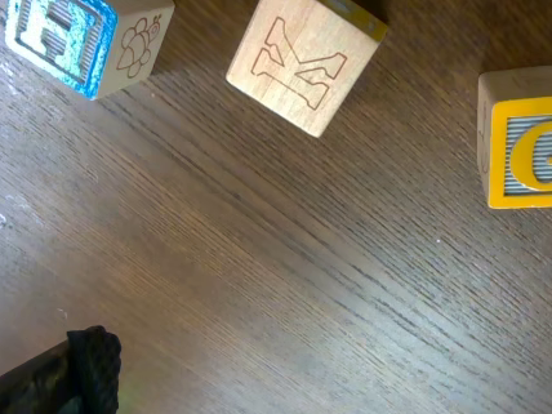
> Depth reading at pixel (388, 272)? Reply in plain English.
Looks like 6.5 inches.
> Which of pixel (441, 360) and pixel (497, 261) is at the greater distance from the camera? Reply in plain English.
Pixel (441, 360) is more distant.
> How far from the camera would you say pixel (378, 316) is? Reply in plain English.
Depth: 7.1 inches.
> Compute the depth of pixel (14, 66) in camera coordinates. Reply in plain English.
6.7 inches or so.
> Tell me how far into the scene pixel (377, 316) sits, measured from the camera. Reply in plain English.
The depth is 7.1 inches.
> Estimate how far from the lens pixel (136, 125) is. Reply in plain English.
Estimated at 6.6 inches.
